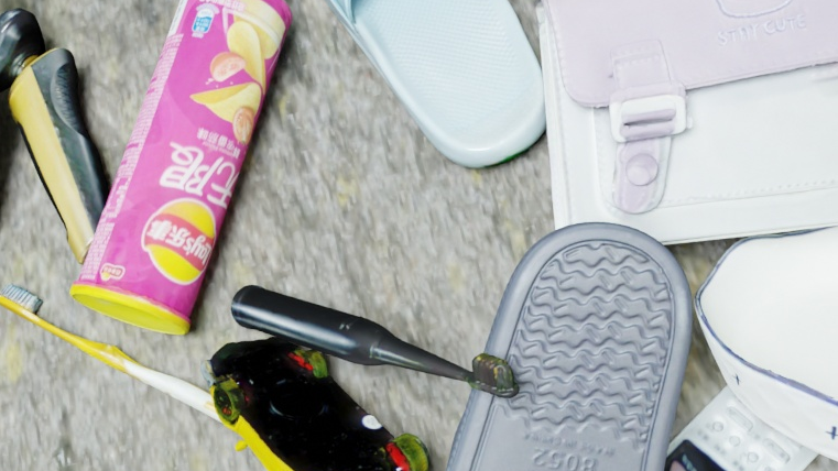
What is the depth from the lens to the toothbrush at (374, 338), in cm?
52.2
